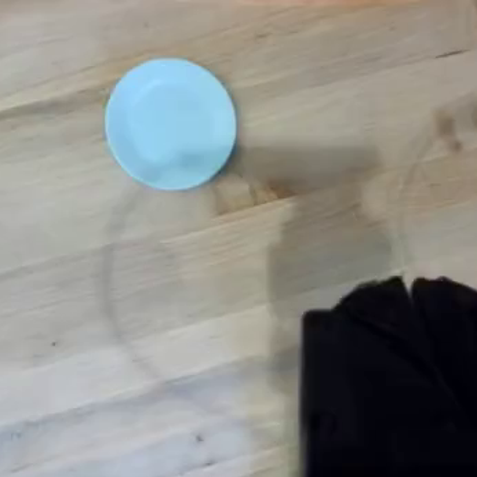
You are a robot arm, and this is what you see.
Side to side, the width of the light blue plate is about 12 cm.
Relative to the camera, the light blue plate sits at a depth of 45 cm.
